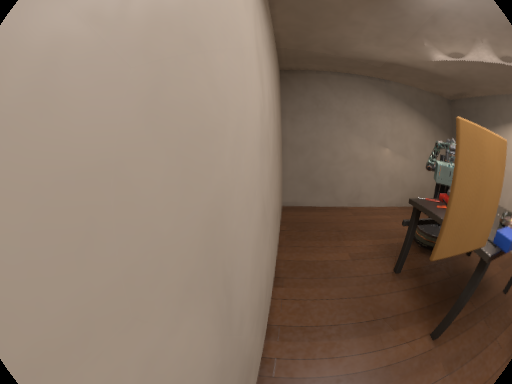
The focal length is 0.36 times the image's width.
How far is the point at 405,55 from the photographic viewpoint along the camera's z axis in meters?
1.379

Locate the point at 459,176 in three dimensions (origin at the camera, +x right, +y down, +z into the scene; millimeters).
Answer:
(661, -50, 331)

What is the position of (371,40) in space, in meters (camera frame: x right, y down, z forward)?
(1.364, -1.789, 1.339)

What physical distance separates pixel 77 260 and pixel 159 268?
0.227ft

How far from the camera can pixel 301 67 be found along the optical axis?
2600 mm

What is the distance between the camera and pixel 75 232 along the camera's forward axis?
0.174 ft

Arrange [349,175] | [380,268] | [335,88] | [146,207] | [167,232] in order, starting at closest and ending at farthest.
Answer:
[146,207] < [167,232] < [380,268] < [335,88] < [349,175]

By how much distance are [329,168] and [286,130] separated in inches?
40.72

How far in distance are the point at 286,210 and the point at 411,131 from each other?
3050mm

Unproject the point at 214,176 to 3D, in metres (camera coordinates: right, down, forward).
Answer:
(-0.052, -0.019, 0.224)

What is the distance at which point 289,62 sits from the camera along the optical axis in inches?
95.21

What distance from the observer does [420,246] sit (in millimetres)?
1669

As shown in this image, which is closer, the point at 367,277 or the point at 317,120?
the point at 367,277

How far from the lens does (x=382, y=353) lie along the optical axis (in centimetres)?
67.5

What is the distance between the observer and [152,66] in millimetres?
94

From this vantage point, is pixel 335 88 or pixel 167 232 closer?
pixel 167 232

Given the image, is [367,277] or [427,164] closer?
[367,277]

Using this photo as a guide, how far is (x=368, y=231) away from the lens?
2.306 metres

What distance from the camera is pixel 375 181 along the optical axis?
3.044m

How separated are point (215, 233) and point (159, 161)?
135mm

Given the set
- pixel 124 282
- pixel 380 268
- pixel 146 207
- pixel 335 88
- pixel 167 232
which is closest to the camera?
pixel 124 282

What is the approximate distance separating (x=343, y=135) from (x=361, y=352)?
313.8 cm

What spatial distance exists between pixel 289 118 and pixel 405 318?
10.520 ft
